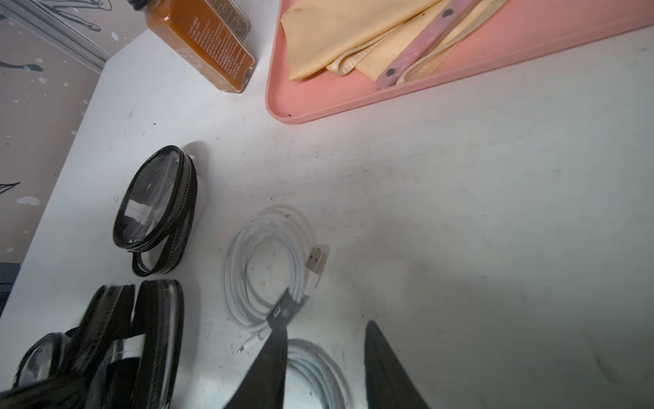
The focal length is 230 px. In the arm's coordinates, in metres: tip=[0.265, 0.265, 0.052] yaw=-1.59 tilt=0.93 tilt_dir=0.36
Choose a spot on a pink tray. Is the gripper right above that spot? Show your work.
Pink tray: pixel (532, 29)
Spot straight below the gripper: (358, 324)
Error right in the image ≈ 0.114 m
Error up in the image ≈ 0.146 m
Image right, in the arm's axes = (cos(yaw), sin(yaw)) = (cos(-1.59), sin(-1.59)) = (-0.019, -1.000)
Image up, in the arm's axes = (-sin(yaw), cos(yaw)) = (1.000, -0.019)
Move = error right × image right + error up × image up = 0.114 × (-0.019, -1.000) + 0.146 × (1.000, -0.019) = (0.144, -0.117) m
Target = tip + move = (0.265, 0.265) + (0.144, -0.117) = (0.409, 0.148) m
Distance to move = √(0.144² + (-0.117)²) = 0.186 m
Lined up (within 0.02 m)? 0.186 ≥ 0.02, so no
